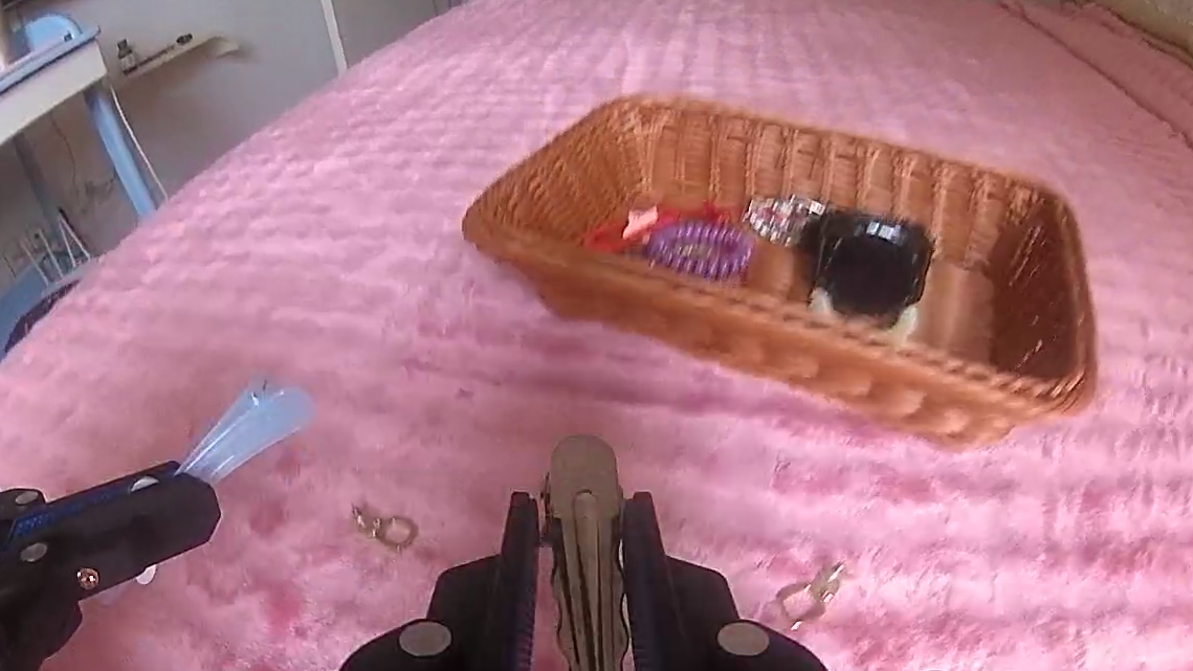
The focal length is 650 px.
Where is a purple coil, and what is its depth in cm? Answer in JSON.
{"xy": [710, 249], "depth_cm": 31.1}
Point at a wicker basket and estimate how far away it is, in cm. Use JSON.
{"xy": [1001, 349], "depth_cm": 26.5}
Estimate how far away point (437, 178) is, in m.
0.462
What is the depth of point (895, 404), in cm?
24.1
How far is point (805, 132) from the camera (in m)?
0.349
